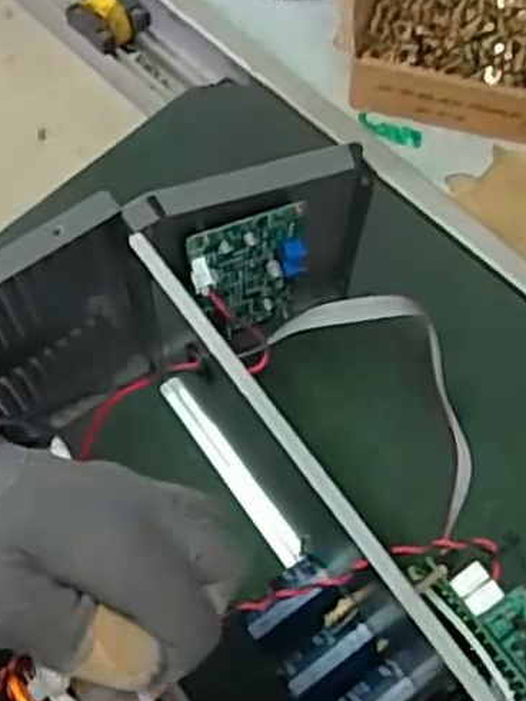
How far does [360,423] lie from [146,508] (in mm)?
308

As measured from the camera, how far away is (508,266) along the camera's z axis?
2.103 feet

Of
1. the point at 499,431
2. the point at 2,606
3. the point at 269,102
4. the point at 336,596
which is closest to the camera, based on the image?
the point at 2,606

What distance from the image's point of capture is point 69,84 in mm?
794

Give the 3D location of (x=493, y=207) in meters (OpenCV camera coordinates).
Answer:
(0.171, -0.107, 0.679)

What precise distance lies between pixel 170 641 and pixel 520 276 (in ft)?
1.402

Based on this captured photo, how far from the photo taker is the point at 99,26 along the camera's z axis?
0.777 meters

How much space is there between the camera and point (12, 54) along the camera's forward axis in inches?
32.58

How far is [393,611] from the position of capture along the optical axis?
0.484m

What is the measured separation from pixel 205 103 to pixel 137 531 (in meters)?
0.486

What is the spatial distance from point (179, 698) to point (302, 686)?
0.068 metres

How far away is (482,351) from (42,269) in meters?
0.313

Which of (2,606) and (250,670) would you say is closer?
(2,606)

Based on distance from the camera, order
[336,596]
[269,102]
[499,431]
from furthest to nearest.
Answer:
[269,102], [499,431], [336,596]

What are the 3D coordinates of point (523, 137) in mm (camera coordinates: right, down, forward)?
(193, -159, 678)

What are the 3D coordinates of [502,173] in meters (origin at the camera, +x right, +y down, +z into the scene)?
(0.180, -0.134, 0.689)

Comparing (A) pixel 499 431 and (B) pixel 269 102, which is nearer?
(A) pixel 499 431

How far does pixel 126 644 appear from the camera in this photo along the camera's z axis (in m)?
0.294

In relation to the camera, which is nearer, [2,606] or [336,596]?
[2,606]

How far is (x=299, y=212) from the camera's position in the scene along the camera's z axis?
0.465m

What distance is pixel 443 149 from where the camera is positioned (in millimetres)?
690

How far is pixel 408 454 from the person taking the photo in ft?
1.950

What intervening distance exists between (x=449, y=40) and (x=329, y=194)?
0.301 m
